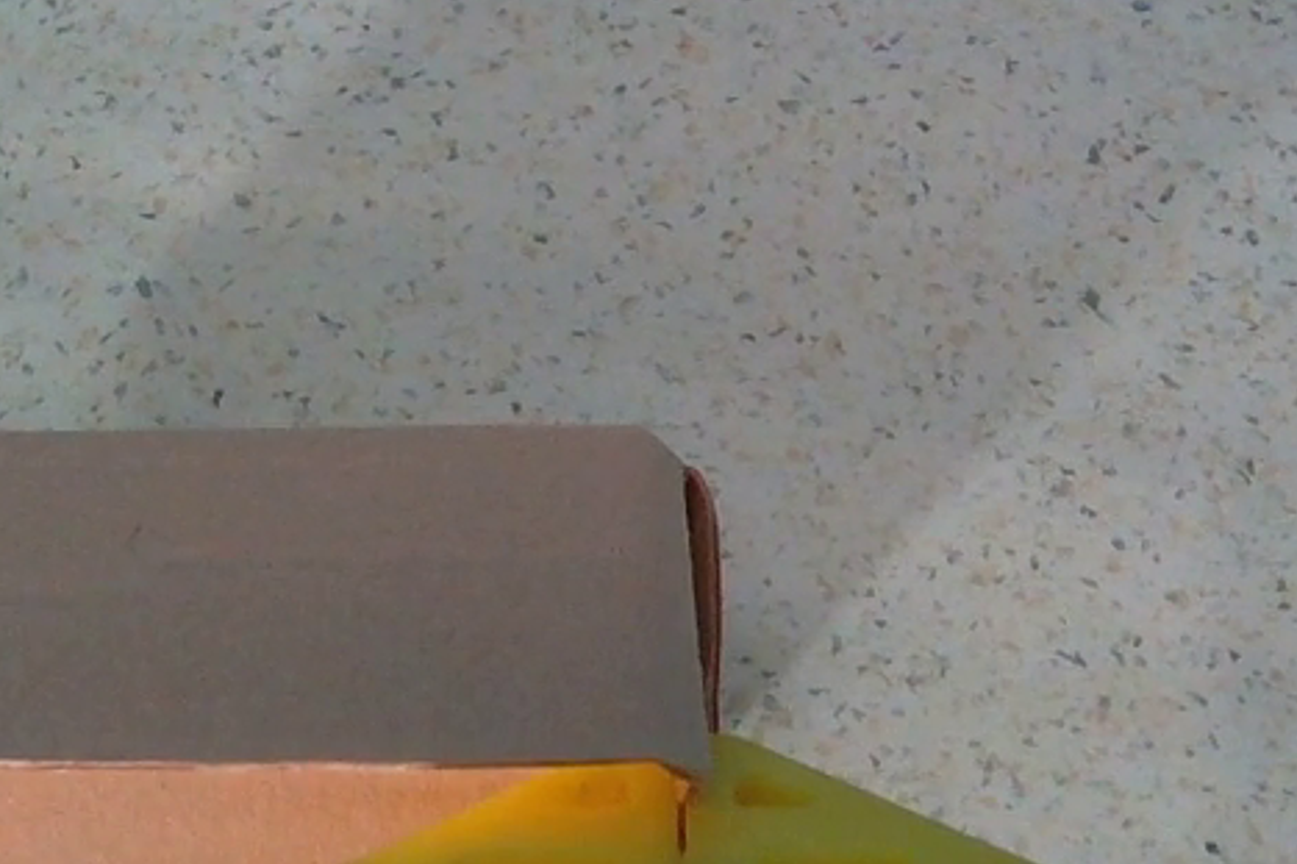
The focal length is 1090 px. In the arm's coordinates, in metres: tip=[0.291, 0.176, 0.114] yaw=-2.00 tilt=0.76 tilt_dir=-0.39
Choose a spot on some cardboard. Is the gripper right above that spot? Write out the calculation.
Cardboard: pixel (112, 684)
Where the gripper would land: (703, 761)
Offset right in the picture ~ -0.044 m
Offset up in the picture ~ 0.009 m
Picture right, in the arm's axes = (cos(yaw), sin(yaw)) = (cos(-2.00), sin(-2.00)) = (-0.416, -0.909)
Picture up, in the arm's axes = (-sin(yaw), cos(yaw)) = (0.909, -0.416)
Move = offset right * picture right + offset up * picture up = -0.044 * (-0.416, -0.909) + 0.009 * (0.909, -0.416) = (0.026, 0.036) m
Goal = tip + move = (0.291, 0.176) + (0.026, 0.036) = (0.317, 0.212) m
Length of the move = sqrt(0.026**2 + 0.036**2) = 0.044 m
Lined up (within 0.02 m)? 0.044 >= 0.02, so no
